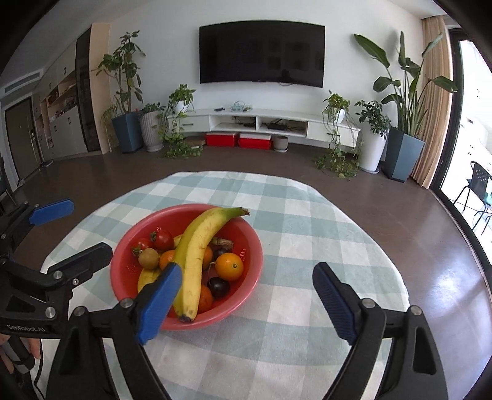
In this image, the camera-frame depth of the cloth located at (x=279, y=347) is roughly 17.2 cm.
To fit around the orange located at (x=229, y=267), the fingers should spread 3.4 cm.
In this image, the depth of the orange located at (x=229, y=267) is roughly 21.8 cm.
